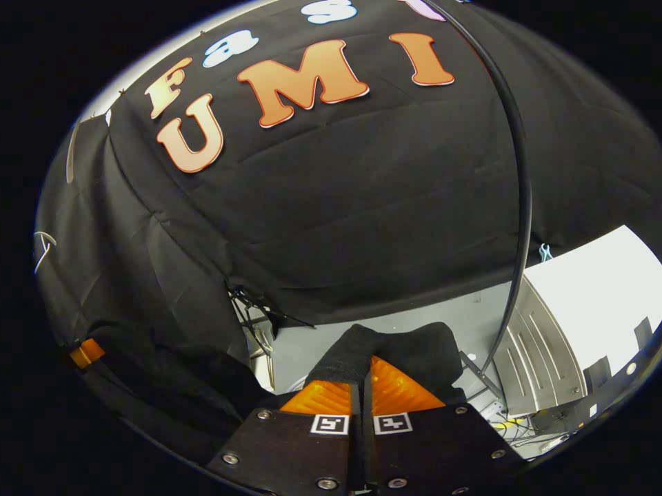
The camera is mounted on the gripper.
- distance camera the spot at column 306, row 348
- approximately 42 in
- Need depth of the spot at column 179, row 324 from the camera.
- approximately 30 in
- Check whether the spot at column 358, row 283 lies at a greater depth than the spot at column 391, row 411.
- yes
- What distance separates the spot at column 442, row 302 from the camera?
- approximately 38 in
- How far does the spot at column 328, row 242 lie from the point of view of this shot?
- approximately 35 in
